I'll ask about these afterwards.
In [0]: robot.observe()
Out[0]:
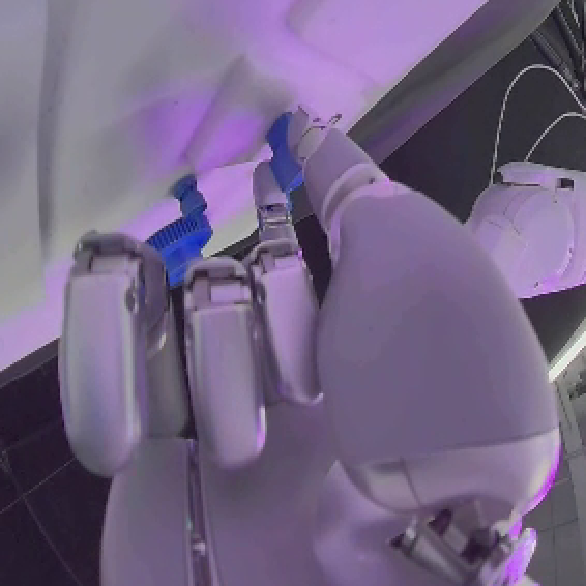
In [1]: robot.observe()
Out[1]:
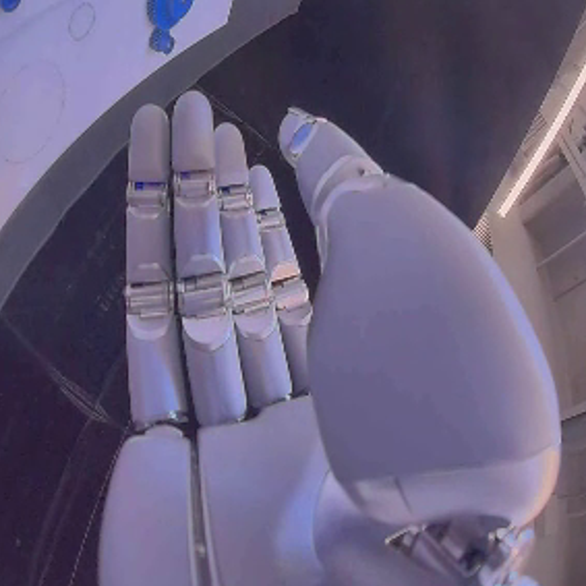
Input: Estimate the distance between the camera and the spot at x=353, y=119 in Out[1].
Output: The depth is 918 millimetres.
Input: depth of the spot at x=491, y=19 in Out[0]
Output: It's 155 millimetres away.
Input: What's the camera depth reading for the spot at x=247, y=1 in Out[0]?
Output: Its depth is about 60 millimetres.
